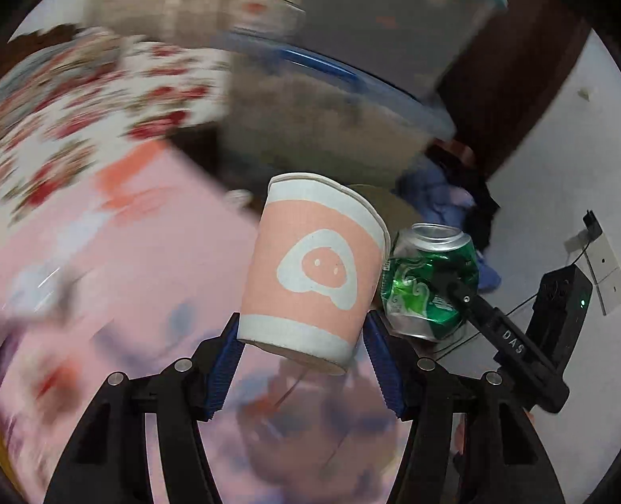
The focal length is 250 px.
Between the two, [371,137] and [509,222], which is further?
[509,222]

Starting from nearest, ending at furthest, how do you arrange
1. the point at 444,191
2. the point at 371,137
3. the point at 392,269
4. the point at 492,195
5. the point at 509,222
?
the point at 392,269 → the point at 371,137 → the point at 444,191 → the point at 509,222 → the point at 492,195

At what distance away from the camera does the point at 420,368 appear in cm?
7.0

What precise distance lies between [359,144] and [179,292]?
0.36 metres

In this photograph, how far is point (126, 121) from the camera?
1.441 ft

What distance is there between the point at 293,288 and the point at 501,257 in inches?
36.50

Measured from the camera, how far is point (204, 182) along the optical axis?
1.005 ft

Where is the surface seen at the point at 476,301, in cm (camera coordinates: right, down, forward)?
(13.0, 3.7, 15.6)

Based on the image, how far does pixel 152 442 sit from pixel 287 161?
50.1 cm

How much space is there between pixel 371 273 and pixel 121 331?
0.751 feet

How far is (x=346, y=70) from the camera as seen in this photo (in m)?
0.28

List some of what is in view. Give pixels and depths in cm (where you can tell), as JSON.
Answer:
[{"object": "pink bedsheet", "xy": [113, 290], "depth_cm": 19.2}, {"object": "floral blanket", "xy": [73, 111]}, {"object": "pink paper cup", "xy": [312, 270], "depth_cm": 9.2}, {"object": "can", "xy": [424, 280], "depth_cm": 19.5}]

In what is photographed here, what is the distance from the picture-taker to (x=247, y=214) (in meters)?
0.29

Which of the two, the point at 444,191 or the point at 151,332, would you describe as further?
the point at 444,191

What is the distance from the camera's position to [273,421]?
0.18 m

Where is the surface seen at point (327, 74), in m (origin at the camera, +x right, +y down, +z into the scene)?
(0.025, -0.260, 0.289)

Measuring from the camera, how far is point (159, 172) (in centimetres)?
29.9

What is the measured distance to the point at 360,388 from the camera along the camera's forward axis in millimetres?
216
